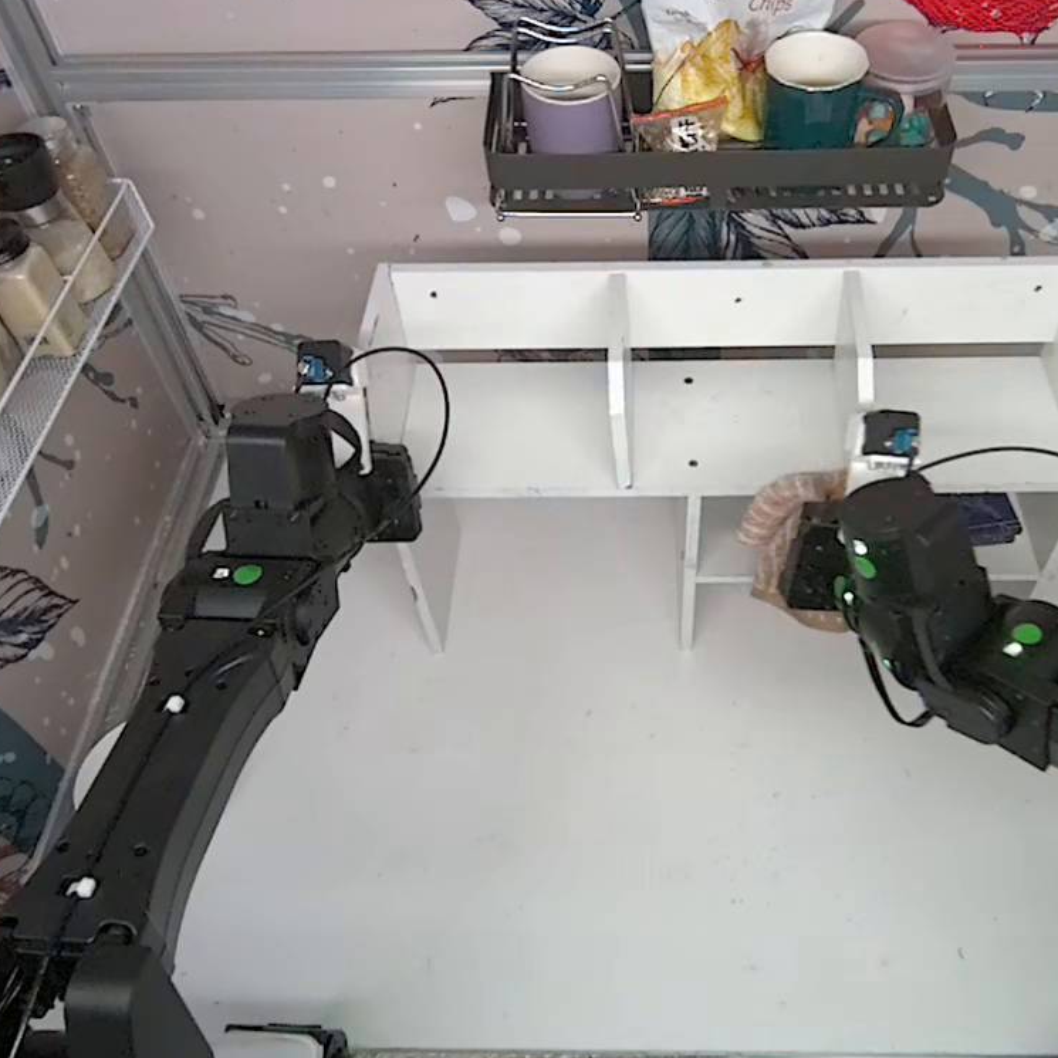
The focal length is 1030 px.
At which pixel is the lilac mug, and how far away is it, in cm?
(573, 91), 80.5 cm
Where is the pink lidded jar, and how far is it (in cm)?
(912, 58), 86.0 cm
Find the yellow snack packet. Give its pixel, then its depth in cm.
(710, 85), 86.2 cm
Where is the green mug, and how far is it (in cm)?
(815, 90), 81.5 cm
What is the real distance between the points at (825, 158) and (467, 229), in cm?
43.7
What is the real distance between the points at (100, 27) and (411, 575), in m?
0.569
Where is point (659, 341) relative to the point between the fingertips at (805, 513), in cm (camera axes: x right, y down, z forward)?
-11.3, -14.4, 7.4
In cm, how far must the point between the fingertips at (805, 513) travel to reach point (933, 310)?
21.4
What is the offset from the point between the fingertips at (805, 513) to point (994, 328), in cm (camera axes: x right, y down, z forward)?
17.3, -15.5, 7.5
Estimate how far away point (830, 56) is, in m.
0.861
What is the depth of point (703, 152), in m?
0.862
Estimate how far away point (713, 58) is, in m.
0.842
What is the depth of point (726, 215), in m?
1.131
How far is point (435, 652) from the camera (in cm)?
101.4
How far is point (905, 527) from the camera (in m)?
0.576
